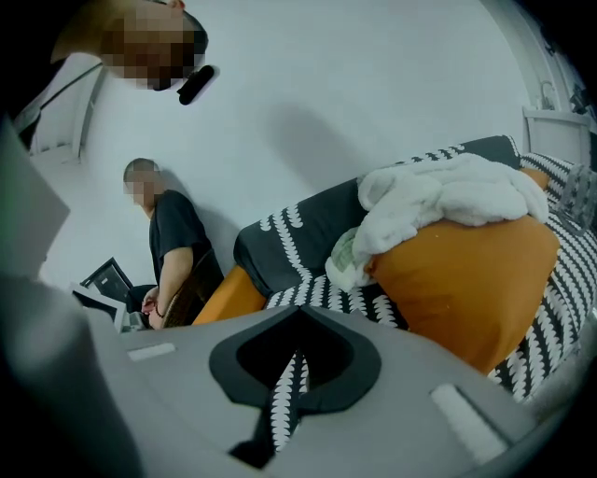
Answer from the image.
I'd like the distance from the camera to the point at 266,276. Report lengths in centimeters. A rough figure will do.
57 cm
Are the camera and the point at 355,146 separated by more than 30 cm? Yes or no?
yes
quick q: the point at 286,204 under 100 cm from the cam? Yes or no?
yes
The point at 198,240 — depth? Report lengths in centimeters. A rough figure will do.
40 cm
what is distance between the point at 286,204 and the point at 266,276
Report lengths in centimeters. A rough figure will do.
31 cm
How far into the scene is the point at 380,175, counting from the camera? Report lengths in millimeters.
349 mm
